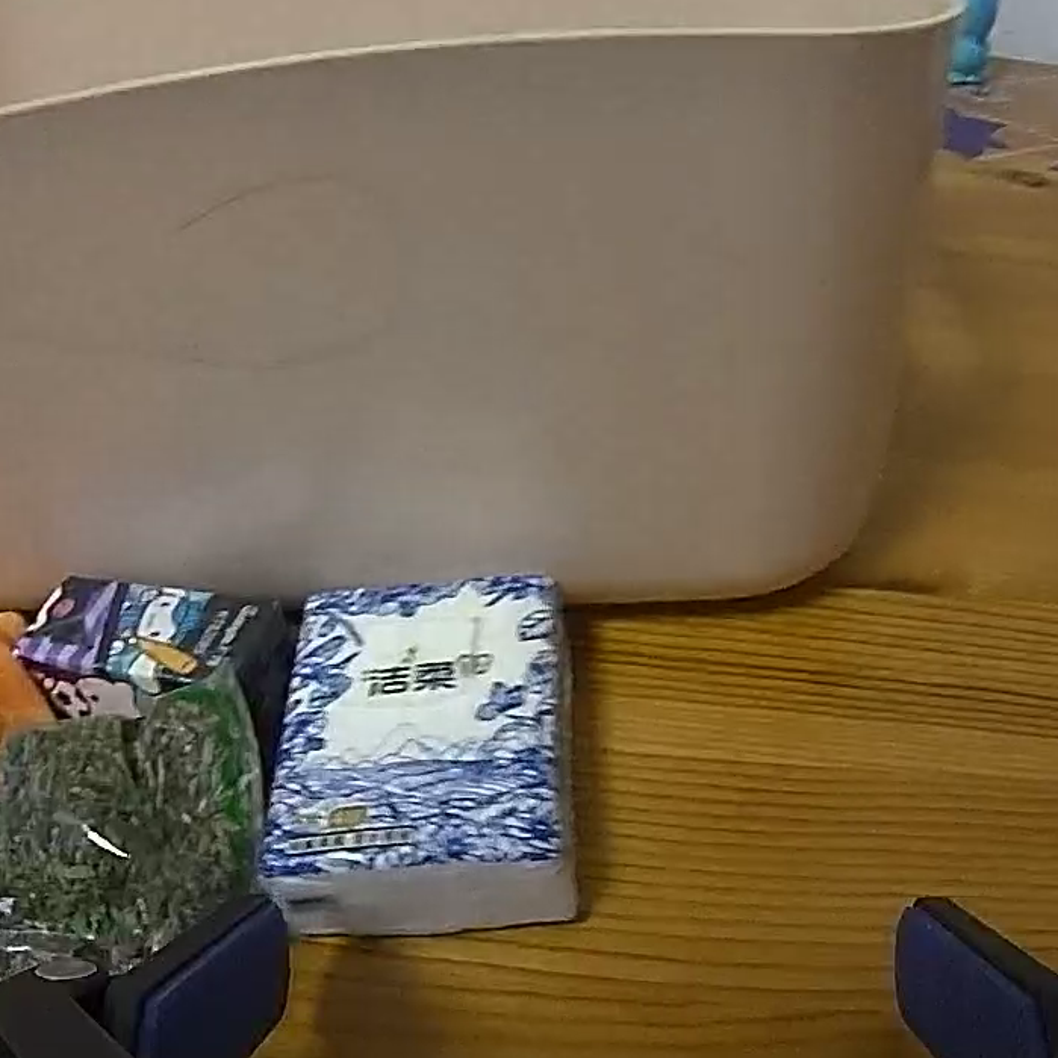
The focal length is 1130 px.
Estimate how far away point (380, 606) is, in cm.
20.4
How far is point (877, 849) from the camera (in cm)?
18.8
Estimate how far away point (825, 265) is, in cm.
16.7
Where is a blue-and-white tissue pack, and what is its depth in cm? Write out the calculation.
Pixel: (416, 789)
Endpoints: (275, 763), (567, 749)
Size in the image = √((567 - 275)² + (763 - 749)²) = 292 px
Real size ≈ 4.8 cm
Depth = focal length · real size / size in the image = 1130 · 4.8 / 292 = 18.6 cm
